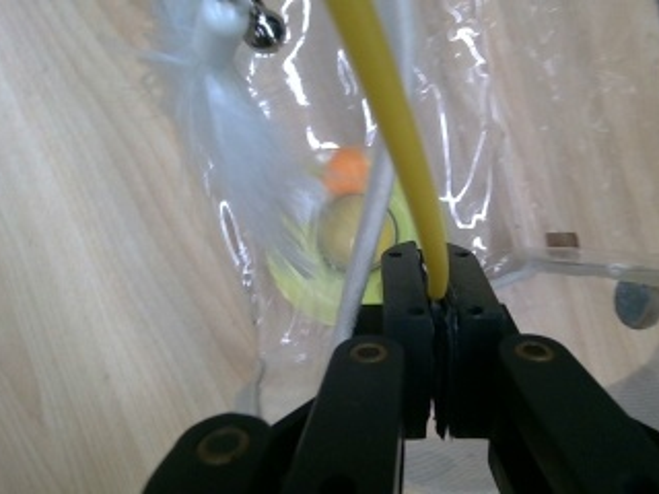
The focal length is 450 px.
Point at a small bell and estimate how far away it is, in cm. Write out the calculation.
Location: (266, 31)
Endpoints: (251, 24), (285, 32)
Apparent span = sqrt((285 - 251)^2 + (32 - 24)^2) = 35 px
Physical span ≈ 2.0 cm
Depth = focal length * physical span / apparent span = 450 * 2.0 / 35 = 25.7 cm
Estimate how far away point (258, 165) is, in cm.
26.7
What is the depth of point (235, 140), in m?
0.263
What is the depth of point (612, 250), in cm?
33.7
